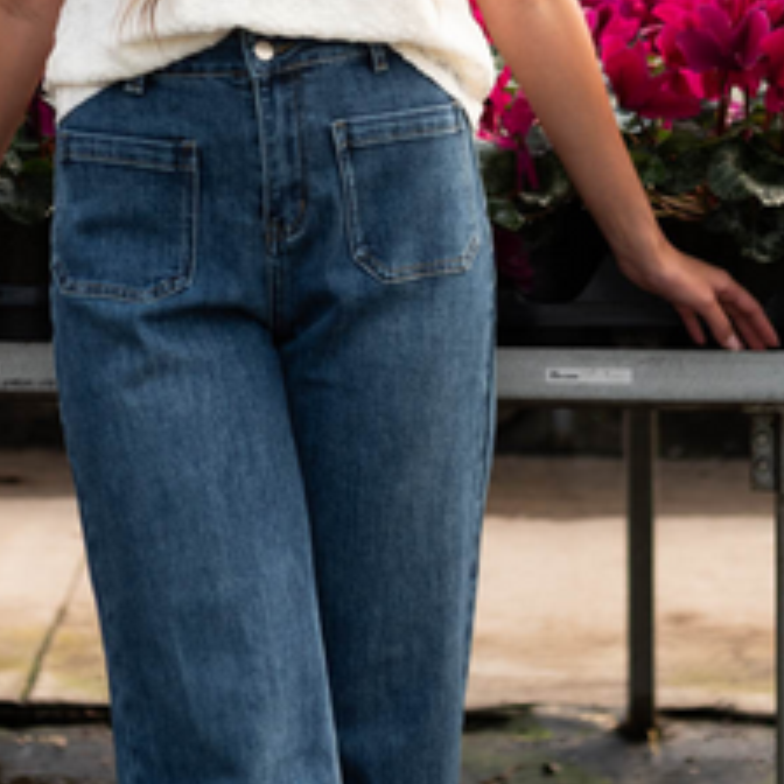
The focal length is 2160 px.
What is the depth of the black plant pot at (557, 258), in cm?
212.9
